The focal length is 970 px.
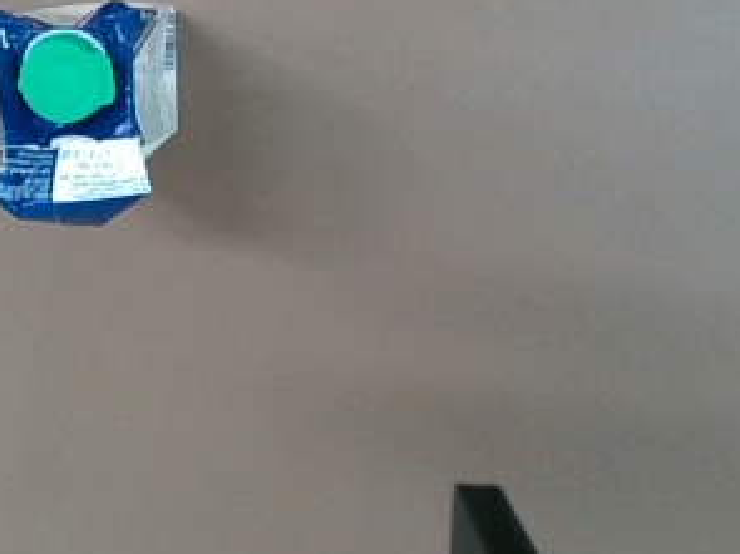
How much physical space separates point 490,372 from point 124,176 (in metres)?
0.307

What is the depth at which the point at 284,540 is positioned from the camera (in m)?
0.603

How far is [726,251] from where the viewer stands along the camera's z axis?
23.34 inches

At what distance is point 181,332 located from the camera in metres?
0.560

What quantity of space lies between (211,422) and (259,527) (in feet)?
0.237

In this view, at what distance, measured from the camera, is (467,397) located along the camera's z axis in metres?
0.594

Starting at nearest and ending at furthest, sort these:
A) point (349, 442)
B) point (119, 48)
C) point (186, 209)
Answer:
point (119, 48), point (186, 209), point (349, 442)

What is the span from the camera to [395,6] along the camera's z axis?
52.9 cm

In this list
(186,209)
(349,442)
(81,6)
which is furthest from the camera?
(349,442)

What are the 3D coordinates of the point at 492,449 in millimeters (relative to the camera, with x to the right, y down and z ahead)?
(70, 100, 605)

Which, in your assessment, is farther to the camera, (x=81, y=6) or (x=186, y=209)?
(x=186, y=209)

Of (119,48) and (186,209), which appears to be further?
(186,209)

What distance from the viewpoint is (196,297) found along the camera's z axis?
0.556 m

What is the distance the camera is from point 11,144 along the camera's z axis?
0.343 m

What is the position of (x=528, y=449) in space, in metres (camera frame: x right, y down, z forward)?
(0.091, 0.100, 0.608)

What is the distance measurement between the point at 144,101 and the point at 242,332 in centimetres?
21.6

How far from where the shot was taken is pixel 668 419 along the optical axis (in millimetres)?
615

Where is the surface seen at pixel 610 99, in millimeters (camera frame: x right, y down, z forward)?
(134, -101, 560)

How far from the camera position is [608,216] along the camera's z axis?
0.577 m

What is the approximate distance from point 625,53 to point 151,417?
34.1cm

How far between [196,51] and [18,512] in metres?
0.294

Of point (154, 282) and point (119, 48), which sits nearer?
point (119, 48)

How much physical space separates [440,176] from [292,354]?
13.3 cm
